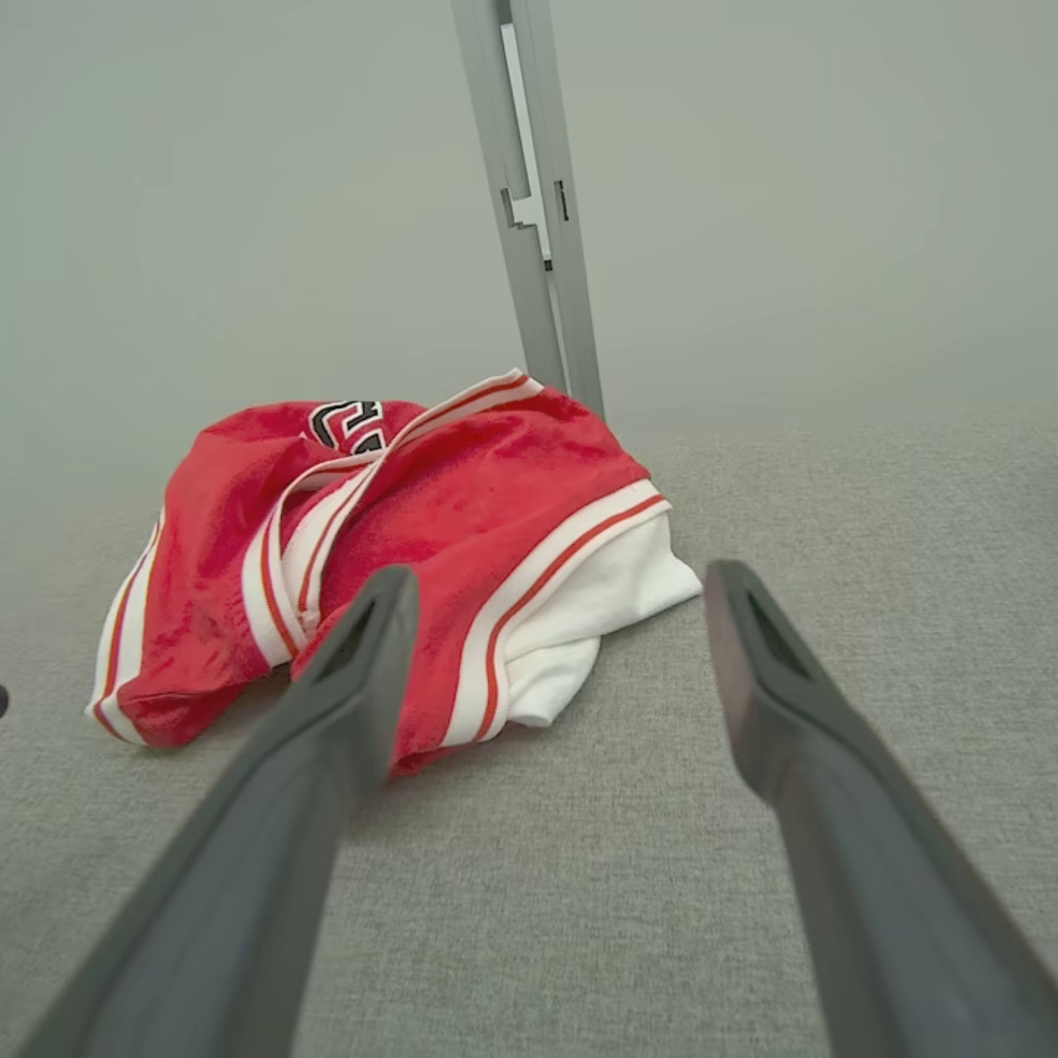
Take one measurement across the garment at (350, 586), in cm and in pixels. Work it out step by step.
Actual span ≈ 23.4 cm
Edge pixels: (104, 620), (671, 542)
Span in the image = √((671 − 104)² + (620 − 542)²) = 572 px
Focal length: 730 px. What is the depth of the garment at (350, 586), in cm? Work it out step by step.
Depth = focal length × actual span ÷ span in the image = 730 × 23.4 ÷ 572 = 29.9 cm
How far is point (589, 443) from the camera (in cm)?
32.5
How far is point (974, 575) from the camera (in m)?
0.290
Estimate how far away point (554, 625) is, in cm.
27.1
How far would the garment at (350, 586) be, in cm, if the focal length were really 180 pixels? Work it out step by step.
Depth = focal length × actual span ÷ span in the image = 180 × 23.4 ÷ 572 = 7.4 cm
